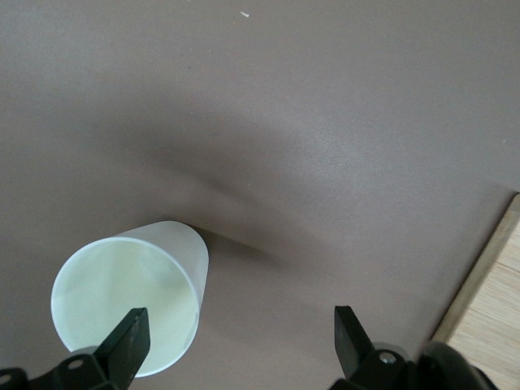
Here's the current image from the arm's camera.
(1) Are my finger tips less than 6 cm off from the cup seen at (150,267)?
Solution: No
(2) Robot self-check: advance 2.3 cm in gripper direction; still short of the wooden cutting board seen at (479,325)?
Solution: Yes
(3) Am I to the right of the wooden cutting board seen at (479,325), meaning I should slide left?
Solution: No
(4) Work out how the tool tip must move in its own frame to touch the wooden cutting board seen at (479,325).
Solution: Right by 16.7 cm / down by 3.9 cm / forward by 5.4 cm
